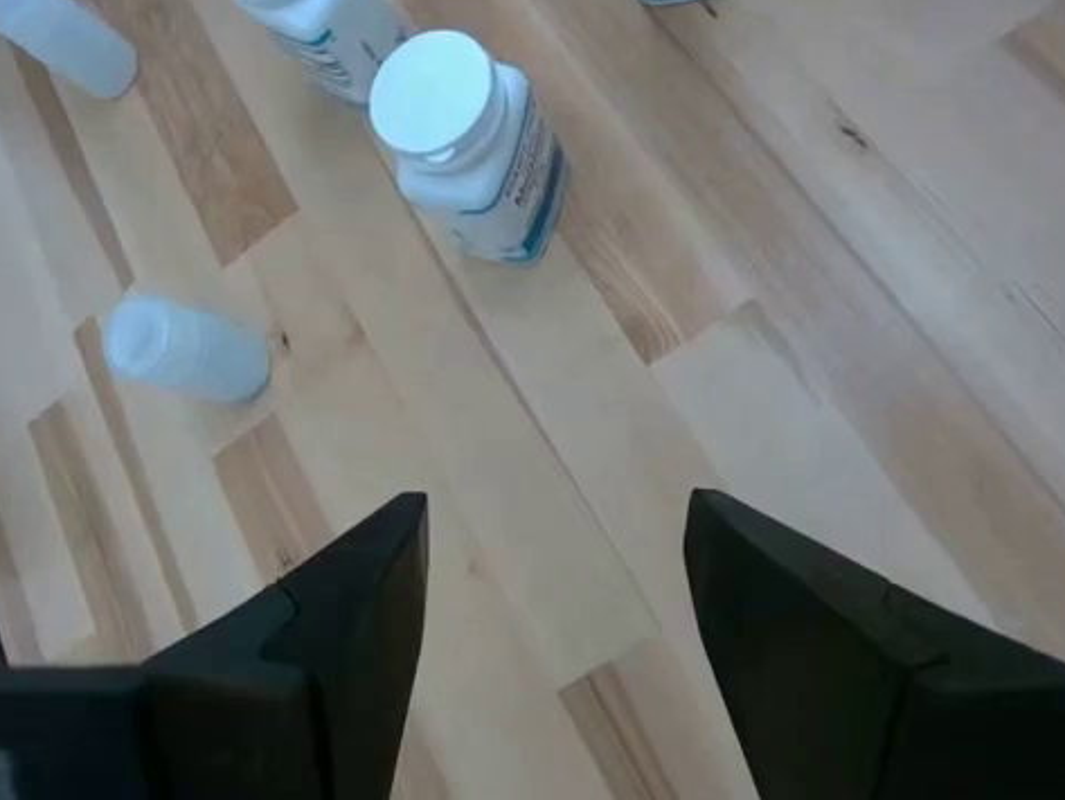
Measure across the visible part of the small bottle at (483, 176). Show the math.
Physical size ~ 8.8 cm
Endpoints: (416, 36), (526, 263)
Apparent size = sqrt((526 - 416)**2 + (263 - 36)**2) = 252 px
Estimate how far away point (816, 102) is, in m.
0.259
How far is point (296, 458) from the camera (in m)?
0.306
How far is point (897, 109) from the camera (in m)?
0.249
